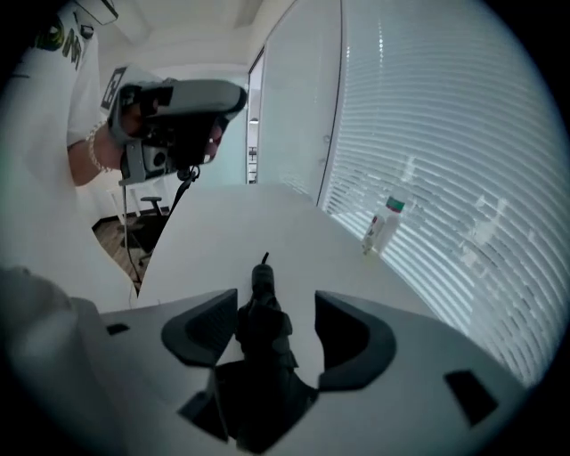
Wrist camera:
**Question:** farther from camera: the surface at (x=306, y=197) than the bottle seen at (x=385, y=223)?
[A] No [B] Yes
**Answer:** B

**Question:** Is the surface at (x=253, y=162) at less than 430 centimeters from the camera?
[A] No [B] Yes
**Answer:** B

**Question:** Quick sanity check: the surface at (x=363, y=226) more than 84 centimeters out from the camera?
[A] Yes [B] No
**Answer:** B

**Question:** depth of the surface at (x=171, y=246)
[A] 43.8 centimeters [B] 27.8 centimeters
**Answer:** B

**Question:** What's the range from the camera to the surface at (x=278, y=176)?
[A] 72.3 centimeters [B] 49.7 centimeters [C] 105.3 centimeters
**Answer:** C

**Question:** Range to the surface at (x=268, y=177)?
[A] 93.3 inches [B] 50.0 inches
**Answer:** B

